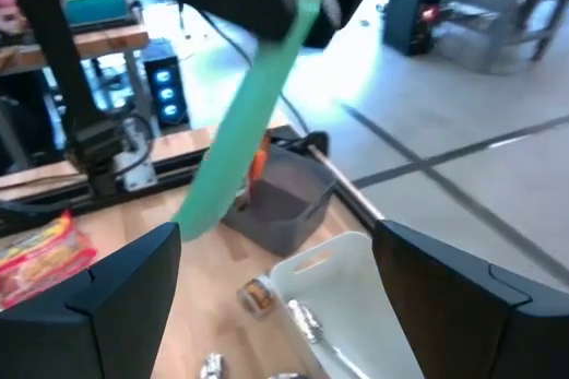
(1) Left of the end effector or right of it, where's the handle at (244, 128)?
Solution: Looks like left.
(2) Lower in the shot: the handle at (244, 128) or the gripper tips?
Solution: The gripper tips are lower in the shot.
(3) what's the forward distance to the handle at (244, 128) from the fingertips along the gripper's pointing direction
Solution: The handle at (244, 128) is 1.8 centimetres ahead.
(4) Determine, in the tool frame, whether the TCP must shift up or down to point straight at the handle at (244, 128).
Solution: Go up.
